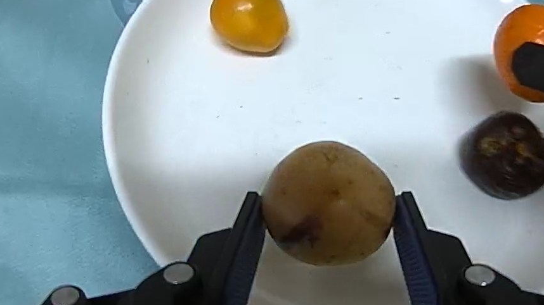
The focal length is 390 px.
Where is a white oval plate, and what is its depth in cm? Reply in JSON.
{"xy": [385, 67], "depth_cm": 21.9}
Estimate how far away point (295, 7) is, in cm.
23.3
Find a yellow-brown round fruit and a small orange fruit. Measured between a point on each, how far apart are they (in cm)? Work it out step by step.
Yellow-brown round fruit: at (328, 201), depth ≈ 10.4 cm
Small orange fruit: at (248, 12), depth ≈ 18.6 cm
Difference across the image ≈ 8.1 cm
Depth difference = 18.6 - 10.4 = 8.2 cm
Total distance = sqrt(difference across the image^2 + depth difference^2) = sqrt(8.1^2 + 8.2^2) = 11.5 cm
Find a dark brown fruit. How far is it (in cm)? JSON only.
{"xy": [505, 155], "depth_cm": 16.7}
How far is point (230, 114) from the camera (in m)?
0.188
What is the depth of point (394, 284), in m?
0.151
